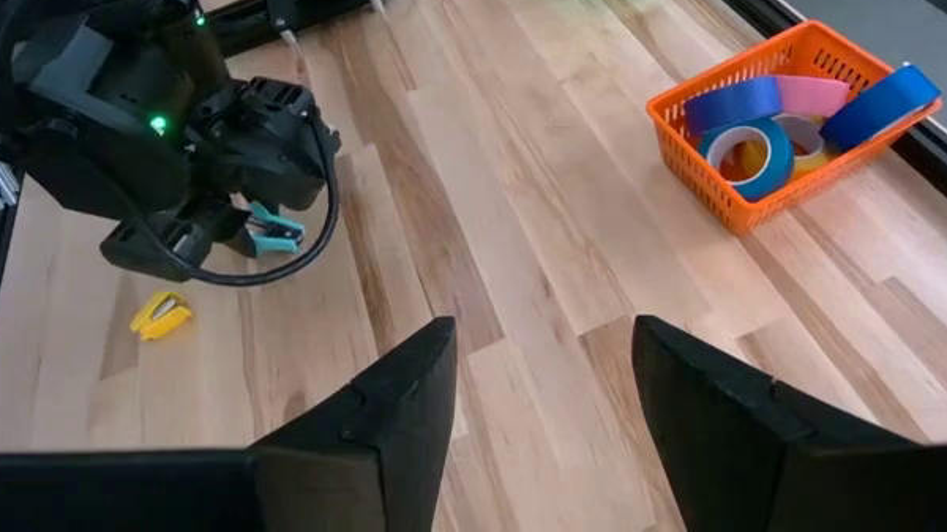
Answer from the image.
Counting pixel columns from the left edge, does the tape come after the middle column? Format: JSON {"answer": "yes"}
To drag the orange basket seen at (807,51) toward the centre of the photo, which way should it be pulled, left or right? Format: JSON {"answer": "left"}
